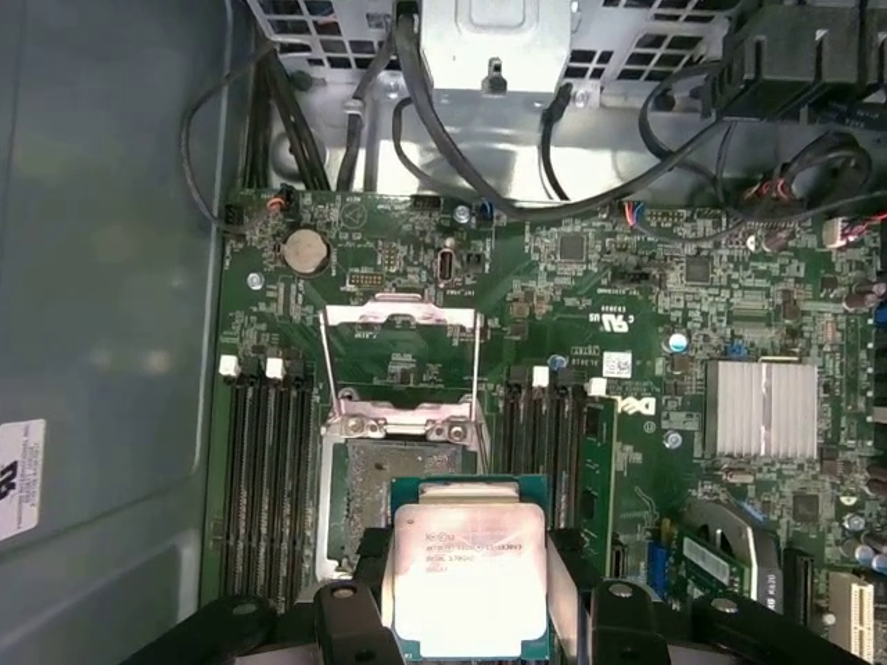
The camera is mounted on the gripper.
Could you tell me the width of the finned heatsink?
[a] 0.012m
[b] 0.023m
[c] 0.046m
[d] 0.006m
Answer:
[c] 0.046m
From the camera, how far is the cpu cover?
[a] 0.446m
[b] 0.138m
[c] 0.248m
Answer:
[c] 0.248m
What is the depth value of the finned heatsink?
[a] 0.424m
[b] 1.379m
[c] 0.235m
[d] 0.765m
Answer:
[c] 0.235m
